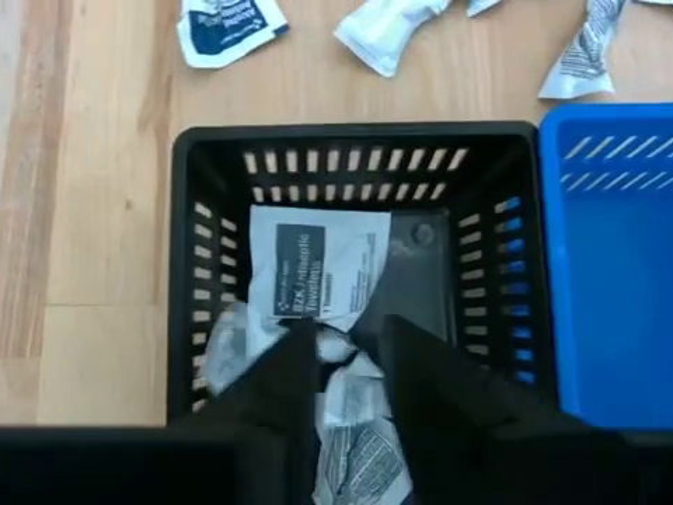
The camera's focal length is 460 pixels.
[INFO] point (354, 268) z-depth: 6.9 inches.
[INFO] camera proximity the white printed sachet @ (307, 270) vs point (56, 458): Point (56, 458).
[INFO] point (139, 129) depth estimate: 7.4 inches.
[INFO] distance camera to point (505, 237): 6.0 inches.
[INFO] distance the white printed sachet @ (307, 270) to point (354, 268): 0.7 inches.
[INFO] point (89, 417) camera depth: 6.7 inches.
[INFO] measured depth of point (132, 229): 7.2 inches.
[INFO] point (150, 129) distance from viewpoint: 7.4 inches.
